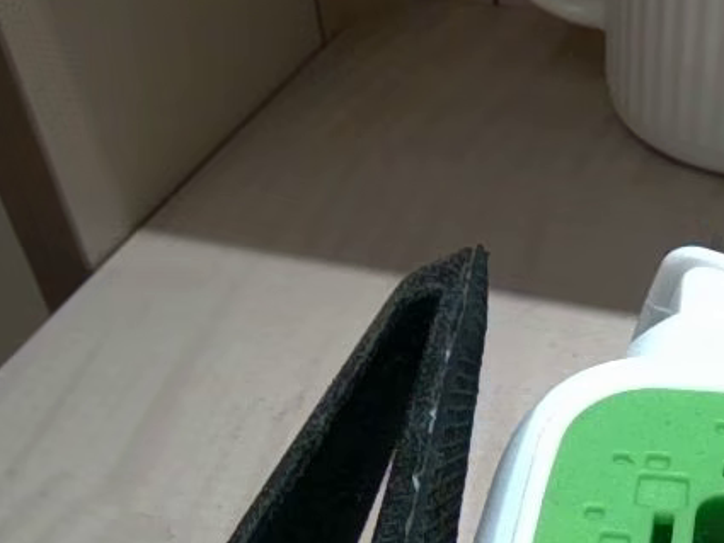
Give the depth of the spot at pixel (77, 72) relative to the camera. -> approximately 10.6 in
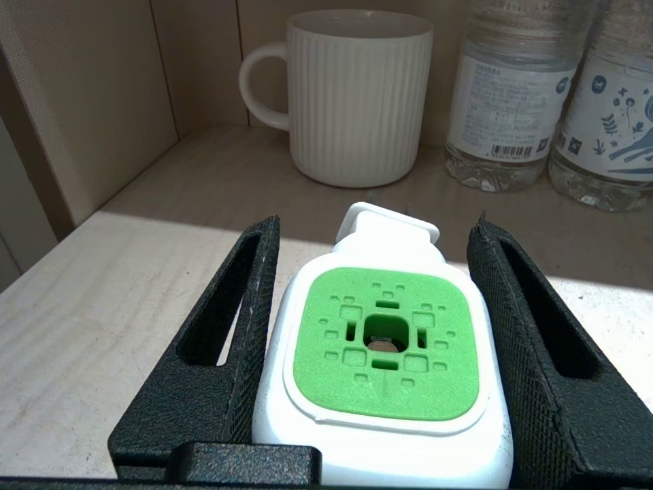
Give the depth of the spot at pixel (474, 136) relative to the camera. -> approximately 10.8 in
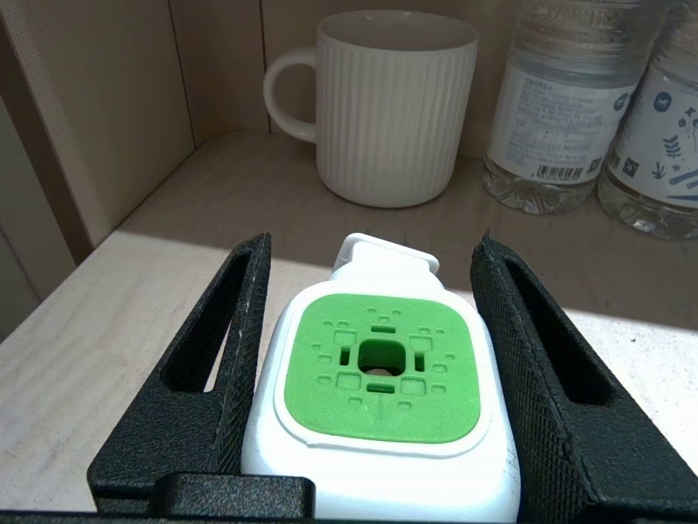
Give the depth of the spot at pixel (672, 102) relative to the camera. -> approximately 9.4 in
